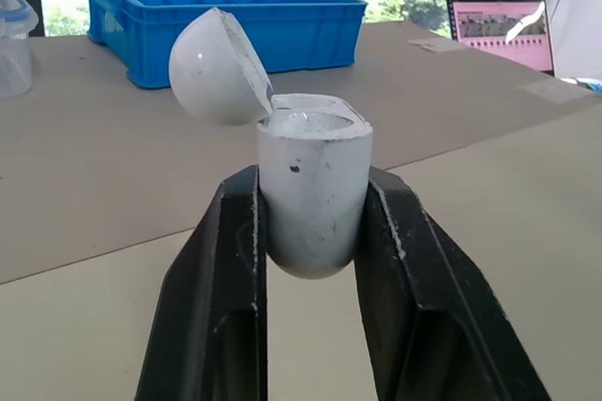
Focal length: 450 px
- From this vantage point, how far off is the lid at 220,83? Measure in inches. Answer in a sentence.
- That's 3 inches.
